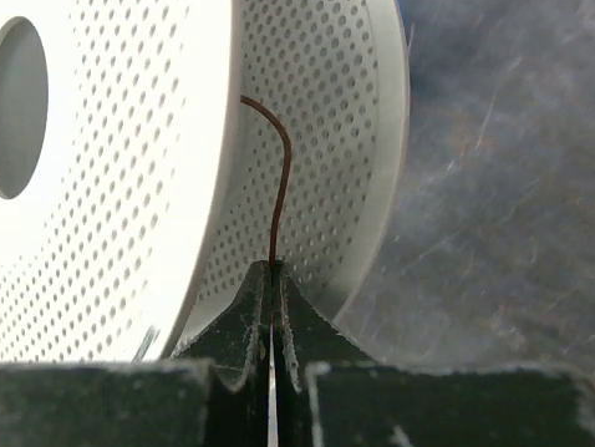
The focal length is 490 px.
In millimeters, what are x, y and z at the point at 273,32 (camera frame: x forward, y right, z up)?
(155, -8, 61)

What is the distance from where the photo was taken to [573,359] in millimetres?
299

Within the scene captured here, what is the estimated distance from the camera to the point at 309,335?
0.091 metres

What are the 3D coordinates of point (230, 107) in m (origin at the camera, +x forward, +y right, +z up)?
(0.081, -0.011, 0.019)

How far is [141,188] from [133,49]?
1.15 inches

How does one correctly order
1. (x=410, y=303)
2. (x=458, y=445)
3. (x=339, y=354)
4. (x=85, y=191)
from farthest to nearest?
(x=410, y=303) > (x=85, y=191) > (x=339, y=354) > (x=458, y=445)

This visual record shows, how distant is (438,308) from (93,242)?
0.278m

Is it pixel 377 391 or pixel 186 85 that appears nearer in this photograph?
pixel 377 391

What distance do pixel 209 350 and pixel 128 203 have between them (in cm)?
3.6

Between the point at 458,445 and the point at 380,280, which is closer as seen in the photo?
the point at 458,445

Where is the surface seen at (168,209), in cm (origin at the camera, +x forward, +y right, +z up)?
(9.0, -2.4, 0.3)

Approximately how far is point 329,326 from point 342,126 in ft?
0.211

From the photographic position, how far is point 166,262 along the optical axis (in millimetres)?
91

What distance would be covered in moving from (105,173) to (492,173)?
31.8 centimetres

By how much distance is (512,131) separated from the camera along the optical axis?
0.368 meters

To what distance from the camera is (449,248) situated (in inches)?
13.87

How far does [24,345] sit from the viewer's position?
13.0 cm

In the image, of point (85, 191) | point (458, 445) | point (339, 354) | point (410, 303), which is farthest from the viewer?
point (410, 303)

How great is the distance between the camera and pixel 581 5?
1.264 feet

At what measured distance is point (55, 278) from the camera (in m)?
0.119

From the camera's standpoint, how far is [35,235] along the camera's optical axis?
4.98 inches

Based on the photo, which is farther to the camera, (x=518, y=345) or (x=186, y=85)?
(x=518, y=345)

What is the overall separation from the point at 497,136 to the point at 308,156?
273 mm
